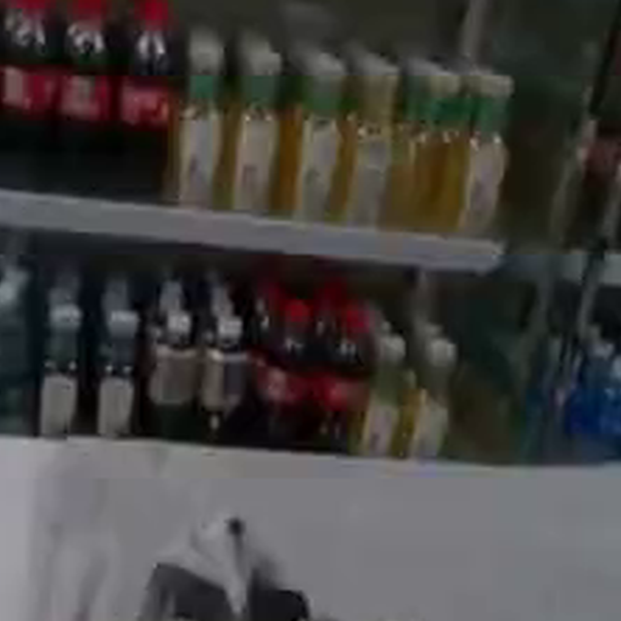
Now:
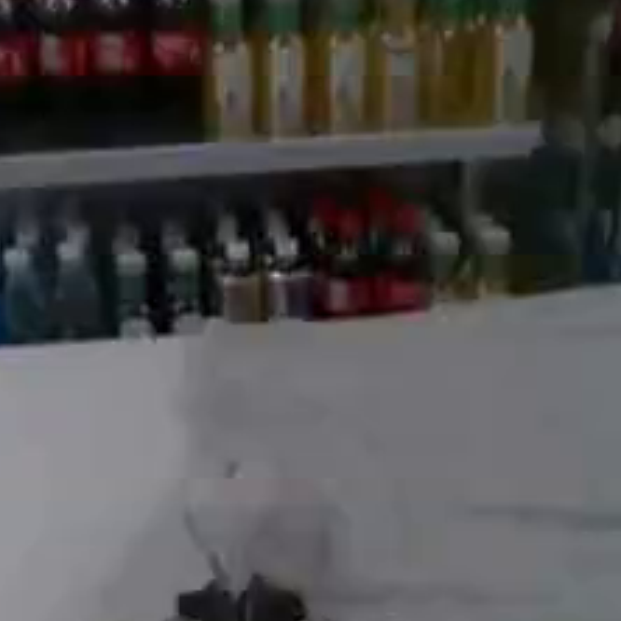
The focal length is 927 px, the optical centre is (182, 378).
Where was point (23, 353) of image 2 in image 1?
out of view
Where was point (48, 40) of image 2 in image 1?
[13, 71]
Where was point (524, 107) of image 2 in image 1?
[488, 224]
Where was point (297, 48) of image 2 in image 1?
[271, 126]
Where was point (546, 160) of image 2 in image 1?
[504, 280]
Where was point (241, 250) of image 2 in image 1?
[183, 322]
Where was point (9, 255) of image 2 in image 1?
out of view
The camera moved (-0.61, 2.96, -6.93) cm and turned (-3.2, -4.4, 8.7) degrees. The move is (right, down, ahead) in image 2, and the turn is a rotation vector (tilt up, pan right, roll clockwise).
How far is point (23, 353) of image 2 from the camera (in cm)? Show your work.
In image 1: out of view, so can't triangulate
Estimated depth ~ 47.7 cm
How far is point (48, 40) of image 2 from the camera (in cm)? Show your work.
In image 1: (13, 71)
Lens distortion: small
Without the rotation = (13, 71) rotated by (3.2, 4.4, -8.7) degrees = (34, 41)
Parallax in x = 34 - 48 = -14 px
Pixels from centre = 34 - 182 = -148 px
Depth = (focal length * move right - pixels from centre * move ahead) / parallax = (927 * (-0.61) - (-148) * (-6.93)) / (-14) = (-565.47 - 1025.64) / (-14) = -1591.11 / (-14) = 113.7 cm
